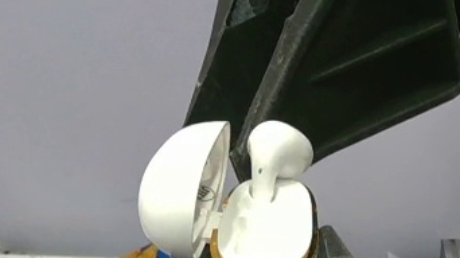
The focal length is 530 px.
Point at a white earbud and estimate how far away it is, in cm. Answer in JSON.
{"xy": [280, 149], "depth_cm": 13.6}
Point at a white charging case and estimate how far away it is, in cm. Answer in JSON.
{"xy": [262, 243], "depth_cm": 10.9}
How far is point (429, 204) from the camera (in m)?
0.77
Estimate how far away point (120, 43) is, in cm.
73.0
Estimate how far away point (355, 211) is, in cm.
78.6
